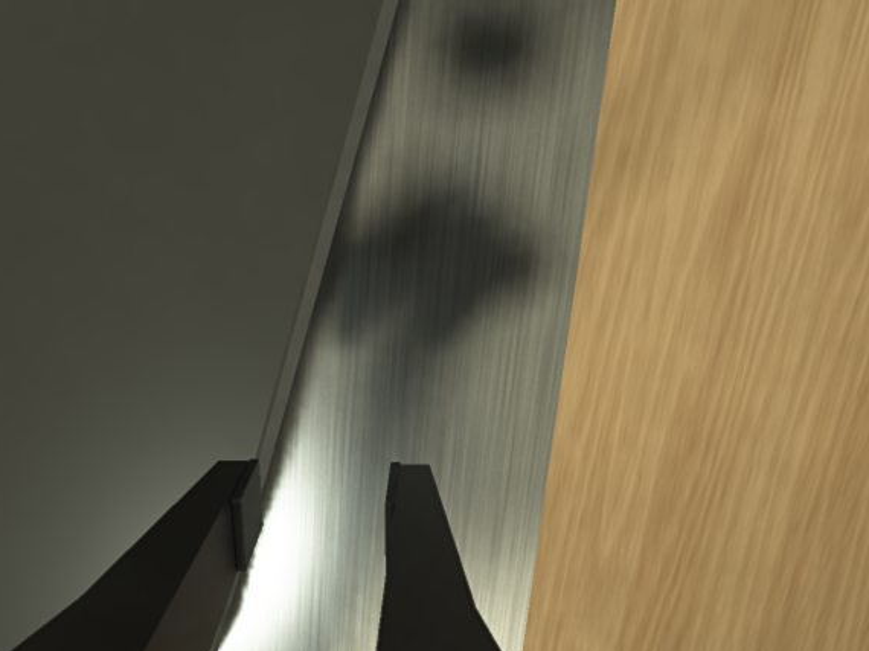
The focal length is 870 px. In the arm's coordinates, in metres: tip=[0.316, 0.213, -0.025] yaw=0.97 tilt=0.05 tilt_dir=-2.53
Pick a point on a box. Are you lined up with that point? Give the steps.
Box: pixel (75, 285)
Going straight down, the gripper lands at: (364, 390)
Offset right in the picture ≈ -0.061 m
Offset up in the picture ≈ 0.033 m
Picture right, in the arm's axes = (cos(yaw), sin(yaw)) = (cos(0.97), sin(0.97)) = (0.565, 0.825)
Picture up, in the arm's axes = (-sin(yaw), cos(yaw)) = (-0.825, 0.565)
Move = offset right · picture right + offset up · picture up = -0.061 · (0.565, 0.825) + 0.033 · (-0.825, 0.565) = (-0.062, -0.032) m
New position = tip + move = (0.316, 0.213) + (-0.062, -0.032) = (0.254, 0.181) m
Length of the move = √((-0.062)² + (-0.032)²) = 0.070 m
Lined up (within 0.02 m)? 0.070 ≥ 0.02, so no
